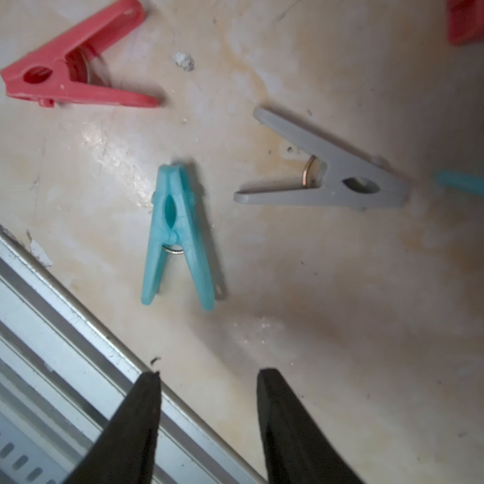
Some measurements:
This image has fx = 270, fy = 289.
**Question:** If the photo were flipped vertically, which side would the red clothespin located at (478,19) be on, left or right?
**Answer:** right

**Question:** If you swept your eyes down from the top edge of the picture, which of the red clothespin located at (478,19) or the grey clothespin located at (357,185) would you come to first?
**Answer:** the red clothespin

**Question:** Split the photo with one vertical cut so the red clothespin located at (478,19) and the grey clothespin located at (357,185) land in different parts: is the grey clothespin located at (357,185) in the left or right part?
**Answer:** left

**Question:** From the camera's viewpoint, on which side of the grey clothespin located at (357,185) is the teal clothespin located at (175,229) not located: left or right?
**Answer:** right

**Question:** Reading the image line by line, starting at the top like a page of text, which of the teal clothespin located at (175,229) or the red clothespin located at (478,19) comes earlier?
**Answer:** the red clothespin

